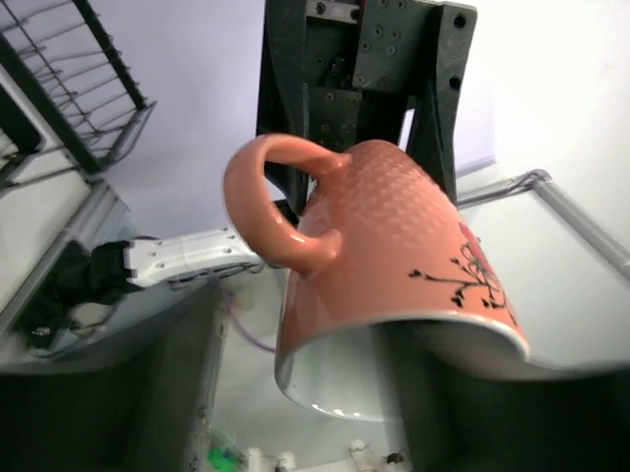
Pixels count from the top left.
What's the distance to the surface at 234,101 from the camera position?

74.3 cm

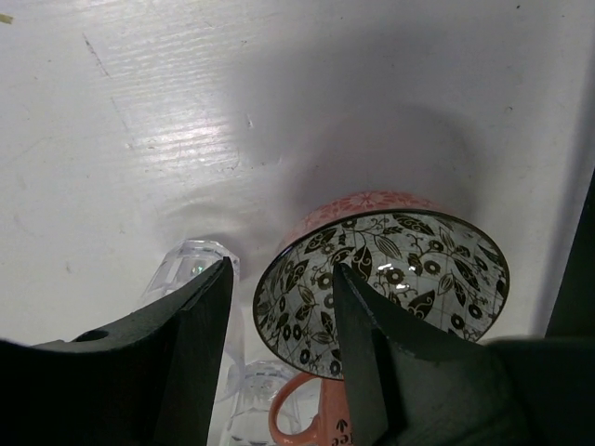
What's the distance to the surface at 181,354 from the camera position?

8.7 cm

